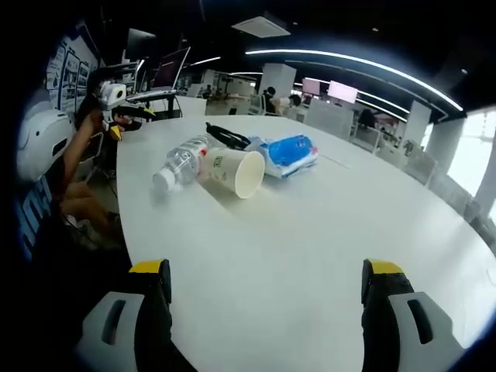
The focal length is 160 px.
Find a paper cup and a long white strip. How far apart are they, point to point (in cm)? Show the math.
Paper cup: at (238, 170), depth ≈ 21.5 cm
Long white strip: at (339, 56), depth ≈ 273.5 cm
Gap in the image plane ≈ 370.2 cm
Depth gap = 273.5 - 21.5 = 252.0 cm
Distance = sqrt(gap in the image plane^2 + depth gap^2) = sqrt(370.2^2 + 252.0^2) = 447.8 cm
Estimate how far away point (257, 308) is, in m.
0.12
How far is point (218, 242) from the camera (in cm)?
17.7
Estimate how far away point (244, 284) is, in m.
0.14
